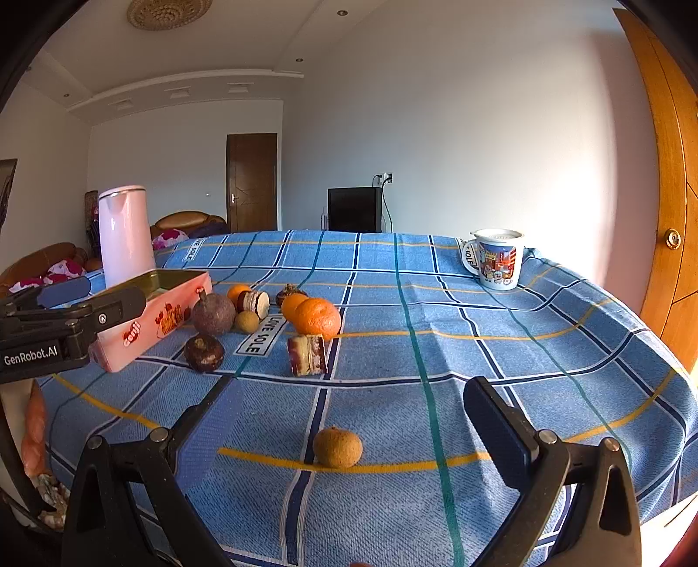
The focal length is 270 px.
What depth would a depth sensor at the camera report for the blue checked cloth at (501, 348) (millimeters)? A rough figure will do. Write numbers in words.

Two hundred fifty millimetres

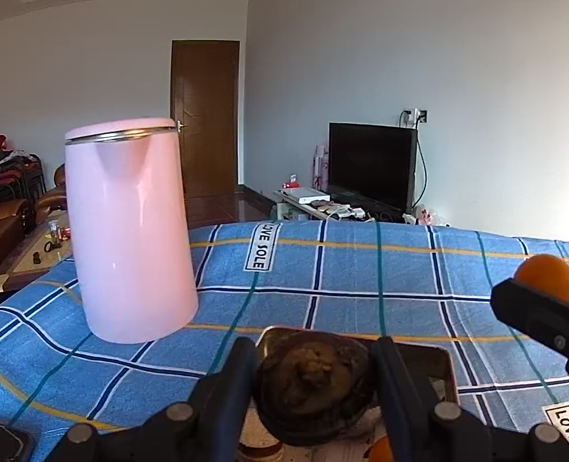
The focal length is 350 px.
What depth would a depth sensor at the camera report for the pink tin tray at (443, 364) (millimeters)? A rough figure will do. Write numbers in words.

Two hundred twenty-nine millimetres

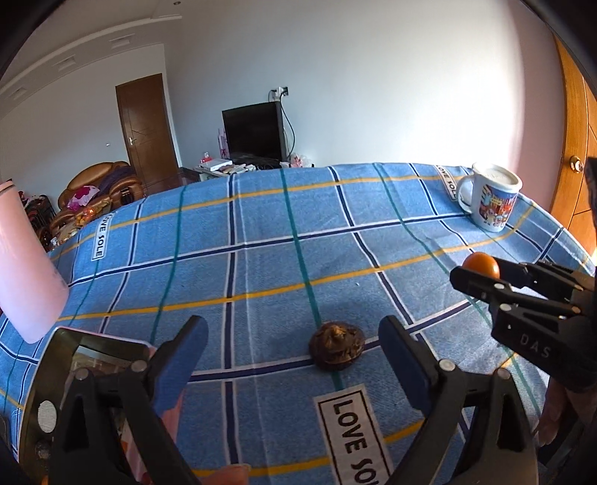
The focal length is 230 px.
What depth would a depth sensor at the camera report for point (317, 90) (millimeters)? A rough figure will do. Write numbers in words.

One thousand one hundred sixty-five millimetres

